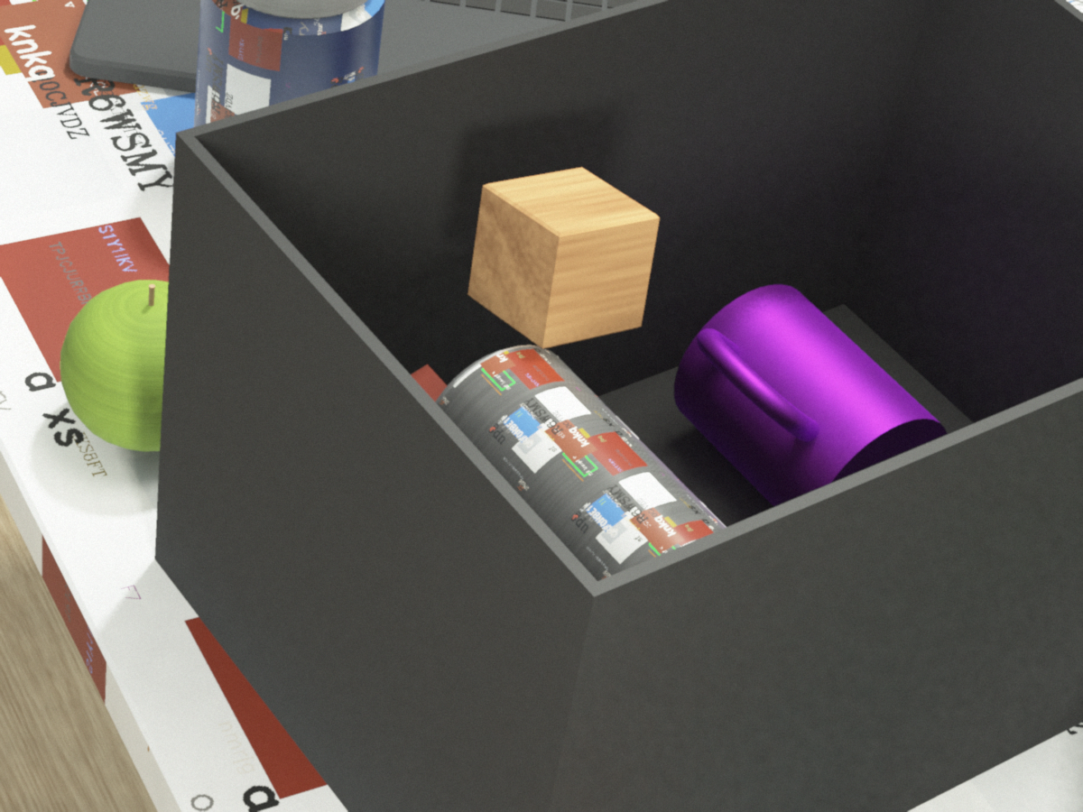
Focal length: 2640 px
Camera distance of the block @ (562, 256)?
0.958 m
How far into the scene is pixel (155, 448), counting from the camera?
1.122 m
Let me know the depth of pixel (354, 392).
0.896 m
Say the depth of the mug @ (793, 396).
1.118 m
what is distance of pixel (884, 204) to the camera
1.229 m
Looking at this photo, what's the depth of pixel (1078, 19)?
1.089 m
In this picture, how far from the camera is pixel (950, 425)?
1.222 m
From the camera, how far is pixel (1025, 113)?
1.132 m
